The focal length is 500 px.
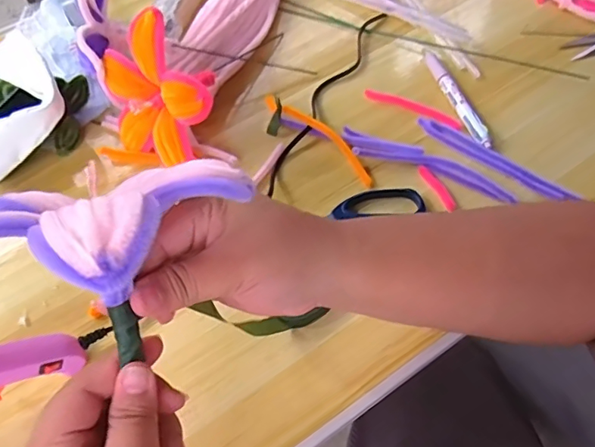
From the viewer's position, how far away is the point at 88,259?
15.7 centimetres

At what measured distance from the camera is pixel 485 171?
433 millimetres

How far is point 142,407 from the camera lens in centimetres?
22.0

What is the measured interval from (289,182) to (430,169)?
0.399 feet

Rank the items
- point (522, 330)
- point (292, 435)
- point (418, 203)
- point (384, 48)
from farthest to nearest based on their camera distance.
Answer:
point (384, 48), point (418, 203), point (292, 435), point (522, 330)

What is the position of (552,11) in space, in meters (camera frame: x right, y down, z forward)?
(0.270, -0.218, 0.565)

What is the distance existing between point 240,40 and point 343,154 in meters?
0.17

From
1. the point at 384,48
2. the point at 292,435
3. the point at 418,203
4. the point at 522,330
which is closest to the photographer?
the point at 522,330

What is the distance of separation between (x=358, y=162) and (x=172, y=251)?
0.24 meters

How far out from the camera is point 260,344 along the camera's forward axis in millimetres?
355

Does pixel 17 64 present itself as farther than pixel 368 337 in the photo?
Yes

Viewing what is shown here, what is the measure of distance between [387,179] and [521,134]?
7.24 inches

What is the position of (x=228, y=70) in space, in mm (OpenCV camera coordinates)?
(-67, -145, 513)

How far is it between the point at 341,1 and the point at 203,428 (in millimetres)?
484

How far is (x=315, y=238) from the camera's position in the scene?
25.5cm

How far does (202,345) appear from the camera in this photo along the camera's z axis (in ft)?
1.15

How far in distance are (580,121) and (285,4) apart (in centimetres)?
34.3

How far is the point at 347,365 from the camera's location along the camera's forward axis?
1.117ft

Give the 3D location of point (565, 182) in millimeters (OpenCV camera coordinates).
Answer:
(273, -38, 522)

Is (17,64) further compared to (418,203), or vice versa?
(17,64)

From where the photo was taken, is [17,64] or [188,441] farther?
[17,64]

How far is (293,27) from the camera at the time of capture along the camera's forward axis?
1.929 feet

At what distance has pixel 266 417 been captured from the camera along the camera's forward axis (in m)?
0.33
